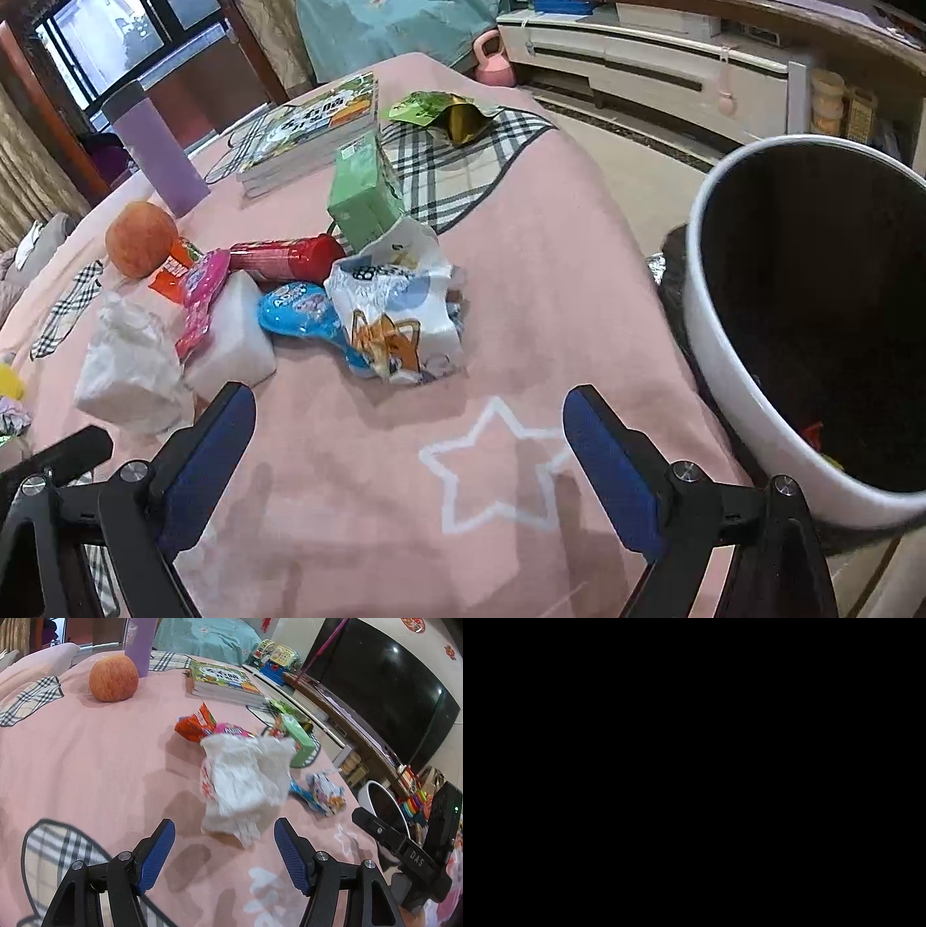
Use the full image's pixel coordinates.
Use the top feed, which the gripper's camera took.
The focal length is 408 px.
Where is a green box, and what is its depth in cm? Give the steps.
Location: (366, 196)
Edges: (327, 205), (388, 182)
Span in the image = sqrt((388 - 327)^2 + (205 - 182)^2) = 65 px
Actual span ≈ 3.7 cm
Depth = focal length * actual span / span in the image = 408 * 3.7 / 65 = 23.2 cm
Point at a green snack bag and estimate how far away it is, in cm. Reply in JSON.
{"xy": [442, 110], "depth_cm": 28.4}
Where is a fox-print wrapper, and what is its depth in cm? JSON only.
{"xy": [399, 315], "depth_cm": 15.5}
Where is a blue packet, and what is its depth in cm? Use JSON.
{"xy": [299, 311], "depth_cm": 21.5}
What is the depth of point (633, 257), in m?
0.167
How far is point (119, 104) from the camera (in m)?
0.383
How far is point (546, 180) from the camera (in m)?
0.232
